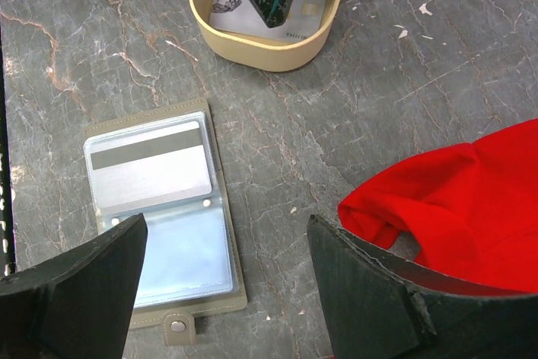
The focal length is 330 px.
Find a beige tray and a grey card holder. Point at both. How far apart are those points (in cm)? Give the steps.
Beige tray: pixel (268, 55), depth: about 22.3 cm
Grey card holder: pixel (156, 177), depth: about 24.0 cm
Offset across the image: about 11.5 cm
Depth offset = 24.0 - 22.3 = 1.7 cm
Straight-line distance = sqrt(offset across the image^2 + depth offset^2) = sqrt(11.5^2 + 1.7^2) = 11.6 cm
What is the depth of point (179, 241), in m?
0.233
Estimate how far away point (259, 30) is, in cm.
25.6
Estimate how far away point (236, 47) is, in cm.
22.6
